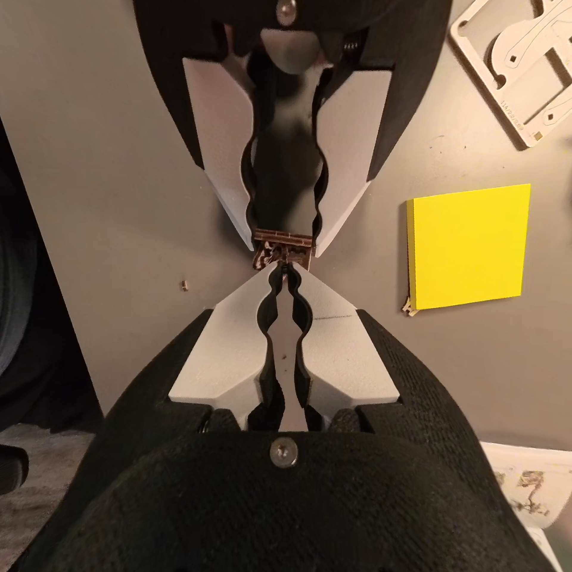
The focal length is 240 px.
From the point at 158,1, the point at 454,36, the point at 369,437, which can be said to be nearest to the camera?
the point at 369,437

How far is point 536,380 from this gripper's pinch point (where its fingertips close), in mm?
229

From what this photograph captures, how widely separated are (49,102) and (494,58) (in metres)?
0.28

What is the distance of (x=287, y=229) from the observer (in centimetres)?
17.0

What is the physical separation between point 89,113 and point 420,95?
0.19 metres

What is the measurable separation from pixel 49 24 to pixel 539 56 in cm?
29.4

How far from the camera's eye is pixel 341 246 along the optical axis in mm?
173

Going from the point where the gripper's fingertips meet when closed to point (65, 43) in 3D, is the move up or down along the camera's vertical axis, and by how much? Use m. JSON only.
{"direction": "up", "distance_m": 0.132}

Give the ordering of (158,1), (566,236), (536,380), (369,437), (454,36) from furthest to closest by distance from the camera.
1. (536,380)
2. (566,236)
3. (454,36)
4. (158,1)
5. (369,437)

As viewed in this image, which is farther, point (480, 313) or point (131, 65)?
point (480, 313)

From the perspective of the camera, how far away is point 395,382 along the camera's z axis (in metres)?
0.07

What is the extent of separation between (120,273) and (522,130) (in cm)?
28.8

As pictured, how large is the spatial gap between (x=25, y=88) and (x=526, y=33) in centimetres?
30.7

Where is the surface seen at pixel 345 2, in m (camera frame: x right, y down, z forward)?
(0.017, -0.080, 0.068)

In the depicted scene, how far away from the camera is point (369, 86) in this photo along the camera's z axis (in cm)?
8.5

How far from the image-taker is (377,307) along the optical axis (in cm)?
18.3

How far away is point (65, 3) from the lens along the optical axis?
14.0 cm

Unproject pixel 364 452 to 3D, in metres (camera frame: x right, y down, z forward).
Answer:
(0.016, 0.035, 0.050)

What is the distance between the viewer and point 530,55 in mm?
145

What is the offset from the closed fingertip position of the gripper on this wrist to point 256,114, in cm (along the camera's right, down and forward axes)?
(-1.1, -5.5, -5.7)

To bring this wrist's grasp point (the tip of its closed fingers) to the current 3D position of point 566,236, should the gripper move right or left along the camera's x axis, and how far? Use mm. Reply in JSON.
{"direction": "right", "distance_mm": 201}

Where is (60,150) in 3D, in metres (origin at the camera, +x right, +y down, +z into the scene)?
(-0.148, -0.089, 0.158)

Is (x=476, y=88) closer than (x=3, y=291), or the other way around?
(x=476, y=88)

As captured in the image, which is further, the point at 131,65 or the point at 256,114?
the point at 131,65

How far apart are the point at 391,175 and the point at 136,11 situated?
14.7cm

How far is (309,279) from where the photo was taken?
115 mm

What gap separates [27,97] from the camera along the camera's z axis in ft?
0.49
